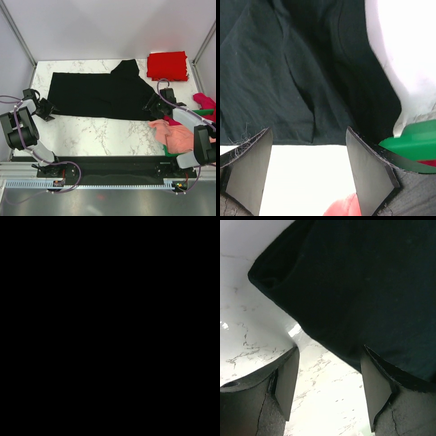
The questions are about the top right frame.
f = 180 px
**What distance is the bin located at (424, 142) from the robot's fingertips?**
about 0.084 m

